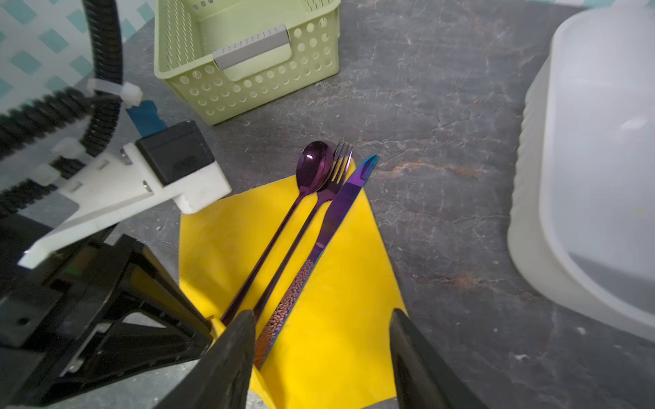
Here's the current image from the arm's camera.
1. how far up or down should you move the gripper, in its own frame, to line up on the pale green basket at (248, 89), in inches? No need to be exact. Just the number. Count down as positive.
-3
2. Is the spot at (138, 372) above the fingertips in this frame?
no
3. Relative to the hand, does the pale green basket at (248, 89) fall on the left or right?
left
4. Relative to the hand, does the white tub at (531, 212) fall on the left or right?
right
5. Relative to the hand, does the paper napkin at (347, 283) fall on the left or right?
right
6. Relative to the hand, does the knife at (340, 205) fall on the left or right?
right
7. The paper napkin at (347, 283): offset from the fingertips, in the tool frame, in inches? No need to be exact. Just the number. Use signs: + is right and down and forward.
(1, 3, 3)
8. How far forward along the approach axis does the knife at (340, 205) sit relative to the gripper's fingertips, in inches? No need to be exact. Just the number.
6
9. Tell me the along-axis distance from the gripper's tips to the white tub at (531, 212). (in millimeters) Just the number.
69
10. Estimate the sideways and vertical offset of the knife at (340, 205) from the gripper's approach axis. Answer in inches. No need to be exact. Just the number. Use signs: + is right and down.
(1, 1)
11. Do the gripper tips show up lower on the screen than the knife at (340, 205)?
yes
